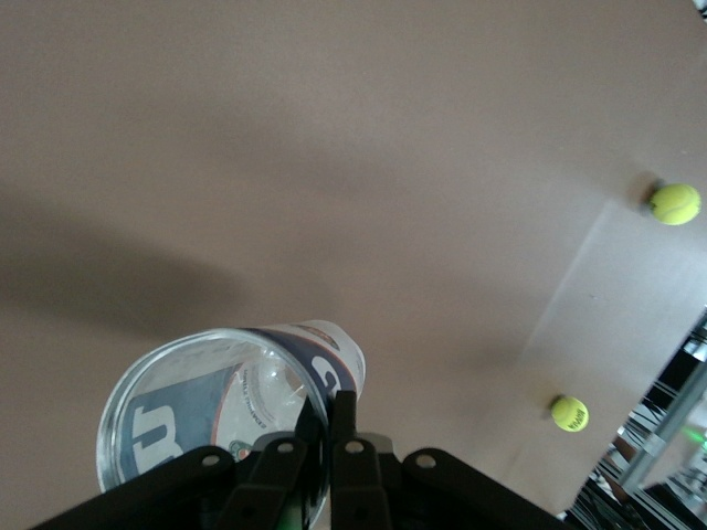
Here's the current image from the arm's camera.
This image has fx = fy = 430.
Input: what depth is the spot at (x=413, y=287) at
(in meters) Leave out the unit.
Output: 0.524
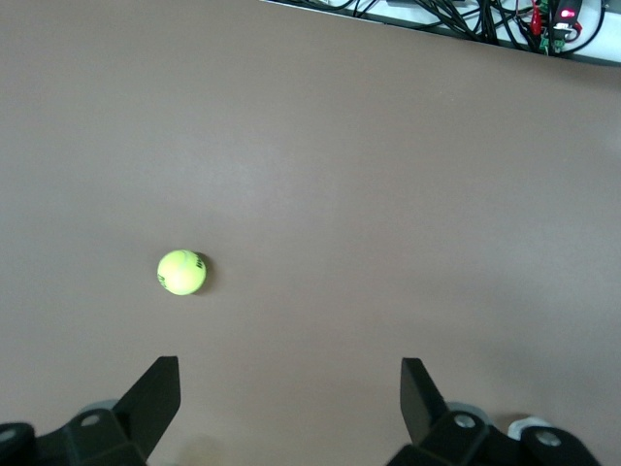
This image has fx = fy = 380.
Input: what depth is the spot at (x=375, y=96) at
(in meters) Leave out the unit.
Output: 0.562
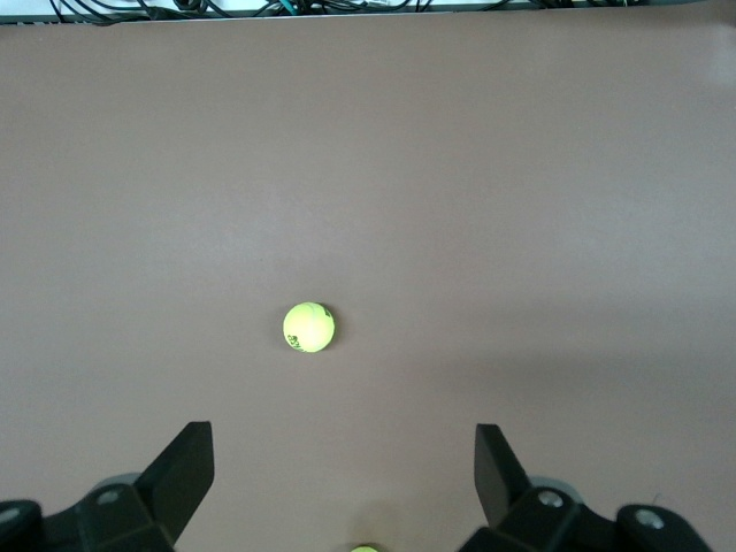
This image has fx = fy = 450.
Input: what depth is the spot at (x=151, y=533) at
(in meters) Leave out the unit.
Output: 0.088
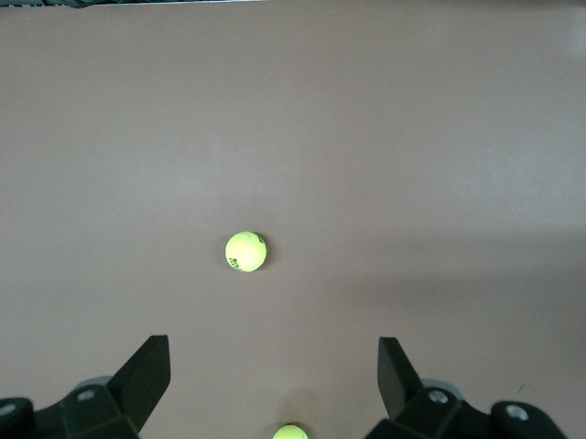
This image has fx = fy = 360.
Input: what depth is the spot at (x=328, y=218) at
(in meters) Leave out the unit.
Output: 0.631
